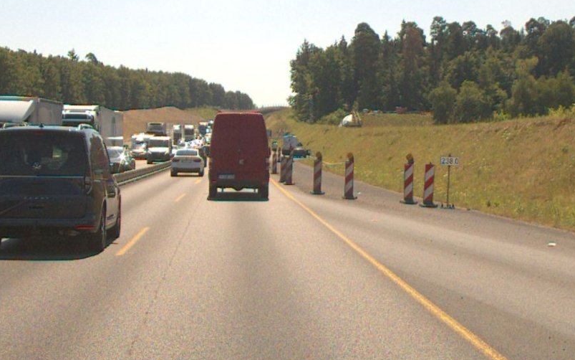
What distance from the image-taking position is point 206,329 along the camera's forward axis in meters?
9.89

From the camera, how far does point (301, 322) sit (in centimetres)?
1058

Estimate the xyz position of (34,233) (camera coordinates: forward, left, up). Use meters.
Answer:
(15.65, 3.44, -0.69)

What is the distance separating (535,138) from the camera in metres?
49.5

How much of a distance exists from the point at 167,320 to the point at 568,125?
126 feet

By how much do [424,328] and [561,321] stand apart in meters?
1.39

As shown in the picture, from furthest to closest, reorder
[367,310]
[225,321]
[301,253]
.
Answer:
[301,253] > [367,310] > [225,321]

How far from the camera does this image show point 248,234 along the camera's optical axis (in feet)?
69.4

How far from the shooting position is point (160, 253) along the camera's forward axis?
672 inches

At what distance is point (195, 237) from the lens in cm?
2013

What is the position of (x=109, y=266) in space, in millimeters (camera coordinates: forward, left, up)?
(15120, 2339, -1075)

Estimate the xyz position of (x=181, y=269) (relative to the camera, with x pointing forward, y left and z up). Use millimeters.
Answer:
(14880, 1363, -1094)

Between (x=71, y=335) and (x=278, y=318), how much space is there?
6.67 feet

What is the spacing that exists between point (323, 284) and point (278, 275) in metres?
1.10

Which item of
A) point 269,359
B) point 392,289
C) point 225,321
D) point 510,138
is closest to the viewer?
point 269,359

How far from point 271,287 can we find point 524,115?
46.6 m

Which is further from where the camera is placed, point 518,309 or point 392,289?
point 392,289

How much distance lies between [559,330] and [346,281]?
3944mm

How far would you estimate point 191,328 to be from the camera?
32.8ft

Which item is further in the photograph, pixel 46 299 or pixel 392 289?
pixel 392 289

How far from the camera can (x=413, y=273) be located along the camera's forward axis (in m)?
14.8

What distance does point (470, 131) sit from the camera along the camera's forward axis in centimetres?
6450

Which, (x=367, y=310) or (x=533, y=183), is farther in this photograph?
(x=533, y=183)
